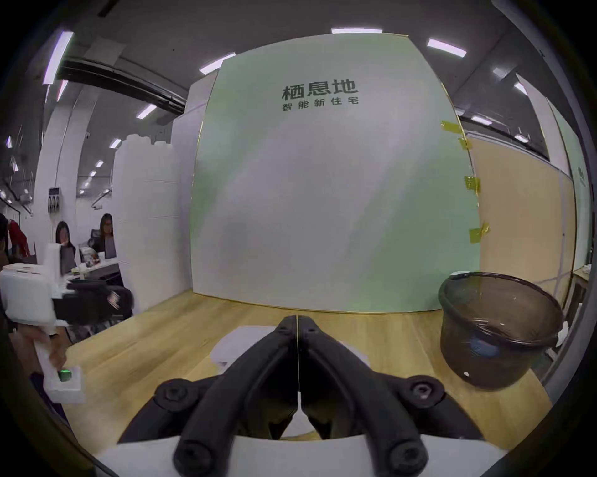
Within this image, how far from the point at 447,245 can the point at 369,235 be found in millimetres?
278

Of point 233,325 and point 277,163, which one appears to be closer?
point 233,325

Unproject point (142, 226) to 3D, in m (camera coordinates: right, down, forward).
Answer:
(-0.594, -0.047, 0.509)

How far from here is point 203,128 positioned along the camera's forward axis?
26.40 inches

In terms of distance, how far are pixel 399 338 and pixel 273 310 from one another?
0.401 metres

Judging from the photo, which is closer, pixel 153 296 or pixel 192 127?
pixel 153 296

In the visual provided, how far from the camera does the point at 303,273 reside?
0.564 meters

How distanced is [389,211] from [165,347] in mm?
749

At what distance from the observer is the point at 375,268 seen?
0.507 metres

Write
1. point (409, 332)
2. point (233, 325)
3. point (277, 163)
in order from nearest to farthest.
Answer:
point (409, 332) < point (233, 325) < point (277, 163)

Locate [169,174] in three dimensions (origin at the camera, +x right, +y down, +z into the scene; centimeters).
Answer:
(-55.9, -28.0, 60.7)

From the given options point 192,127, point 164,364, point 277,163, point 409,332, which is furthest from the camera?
point 192,127

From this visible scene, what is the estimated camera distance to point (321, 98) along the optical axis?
54.4 cm

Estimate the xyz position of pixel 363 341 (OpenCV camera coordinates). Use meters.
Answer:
(0.164, 0.262, 0.383)

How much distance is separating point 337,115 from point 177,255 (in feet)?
2.844

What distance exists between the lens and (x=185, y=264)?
2.343 ft

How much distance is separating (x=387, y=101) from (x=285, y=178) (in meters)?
0.498

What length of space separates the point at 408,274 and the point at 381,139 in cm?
44.9

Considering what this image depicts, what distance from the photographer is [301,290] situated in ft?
1.856

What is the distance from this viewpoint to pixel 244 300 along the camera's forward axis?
62.1 cm

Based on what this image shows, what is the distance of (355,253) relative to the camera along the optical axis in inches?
20.53

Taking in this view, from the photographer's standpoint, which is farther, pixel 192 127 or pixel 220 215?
pixel 192 127

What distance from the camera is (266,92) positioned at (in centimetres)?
60.0
